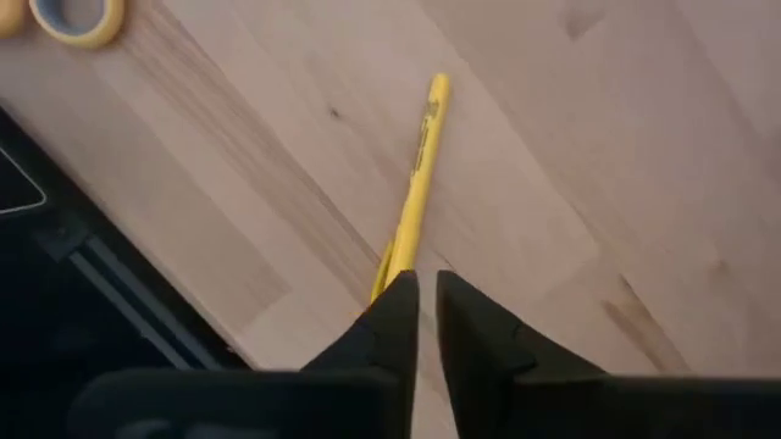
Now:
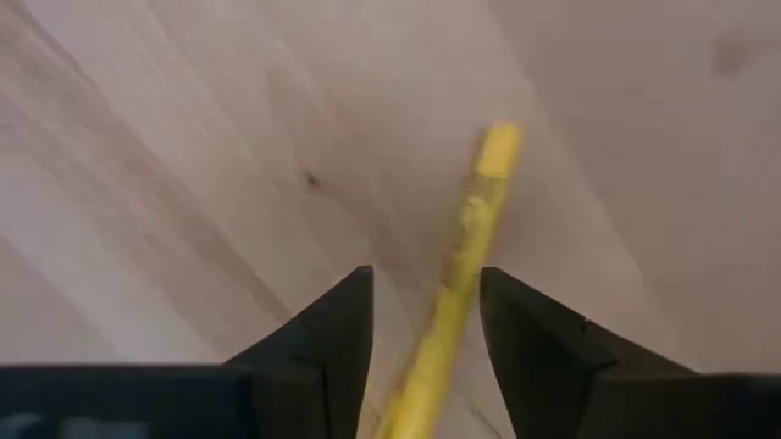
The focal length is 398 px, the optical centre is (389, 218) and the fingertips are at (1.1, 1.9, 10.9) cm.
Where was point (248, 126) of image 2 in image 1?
[299, 85]
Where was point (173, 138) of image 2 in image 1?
[259, 93]
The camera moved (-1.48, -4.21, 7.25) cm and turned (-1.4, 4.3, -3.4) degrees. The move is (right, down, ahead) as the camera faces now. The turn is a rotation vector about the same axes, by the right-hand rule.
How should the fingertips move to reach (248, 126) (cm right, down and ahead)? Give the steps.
Same point in image 1: (299, 85)
Lens distortion: small
Corrected for the turn = (299, 85) rotated by (1.4, -4.3, 3.4) degrees = (275, 65)
Parallax in y = 65 - 126 = -61 px
Pixels from centre = 65 - 218 = -153 px
Depth = (focal length * move down - pixels from centre * move ahead) / parallax = (398 * (-4.21) - (-153) * 7.25) / (-61) = (-1675.58 - (-1109.25)) / (-61) = -566.33 / (-61) = 9.3 cm
Right of the camera = (x - centre x) * depth / focal length = (248 - 389) * 9.3 / 398 = -3.3 cm
Down from the camera = (y - centre y) * depth / focal length = (126 - 218) * 9.3 / 398 = -2.1 cm
Offset = (right, down, depth) - fingertips = (-3.3, -2.1, 9.3) - (1.1, 1.9, 10.9) = (-4.4, -4.0, -1.6) cm
If I closed now, would that point be between the fingertips? no
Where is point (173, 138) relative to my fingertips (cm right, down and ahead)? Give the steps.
Same point in image 1: (259, 93)
Lens distortion: small
Corrected for the turn = (259, 93) rotated by (1.4, -4.3, 3.4) degrees = (232, 70)
Parallax in y = 70 - 138 = -68 px
Pixels from centre = 70 - 218 = -148 px
Depth = (focal length * move down - pixels from centre * move ahead) / parallax = (398 * (-4.21) - (-148) * 7.25) / (-68) = (-1675.58 - (-1073)) / (-68) = -602.58 / (-68) = 8.9 cm
Right of the camera = (x - centre x) * depth / focal length = (173 - 389) * 8.9 / 398 = -4.8 cm
Down from the camera = (y - centre y) * depth / focal length = (138 - 218) * 8.9 / 398 = -1.8 cm
Offset = (right, down, depth) - fingertips = (-4.8, -1.8, 8.9) - (1.1, 1.9, 10.9) = (-5.9, -3.7, -2.0) cm
If I closed now, would that point be between the fingertips? no
